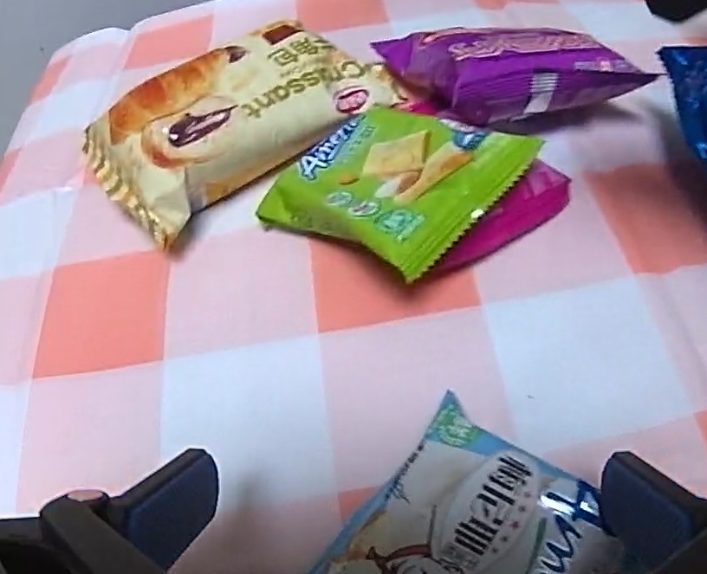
d(the purple packet at [505, 67], the croissant packet at [210, 123]) (centimetres): 11.1
Euclidean distance the surface at [629, 505] to the green cracker packet at [401, 188] (centimetres): 12.4
3D distance between the magenta packet at [522, 209] and the tabletop at [332, 348] (centimetres): 8.3
the magenta packet at [522, 209] z-depth (centimetres): 22.2
depth of the tabletop at [332, 348] (centimetres): 20.8
